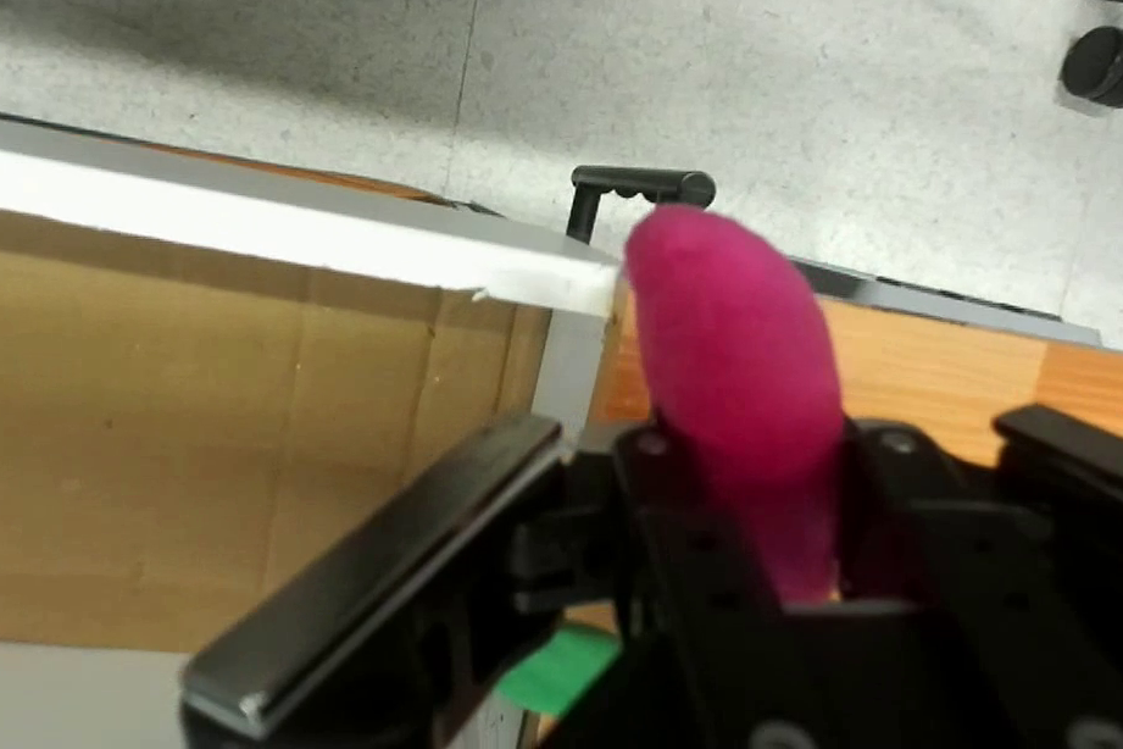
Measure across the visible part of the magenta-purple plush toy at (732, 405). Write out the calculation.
Actual size ≈ 2.9 cm
Edges: (659, 421), (839, 383)
Size in pixels = √((839 - 659)² + (421 - 383)²) = 184 px
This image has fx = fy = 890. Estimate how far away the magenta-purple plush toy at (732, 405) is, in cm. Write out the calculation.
Distance from the camera = focal length × actual size / size in pixels = 890 × 2.9 / 184 = 14.0 cm
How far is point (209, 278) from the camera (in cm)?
26.4
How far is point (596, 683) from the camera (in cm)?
8.7
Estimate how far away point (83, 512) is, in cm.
27.7
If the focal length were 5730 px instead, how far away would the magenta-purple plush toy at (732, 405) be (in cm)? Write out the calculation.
Distance from the camera = focal length × actual size / size in pixels = 5730 × 2.9 / 184 = 90.3 cm
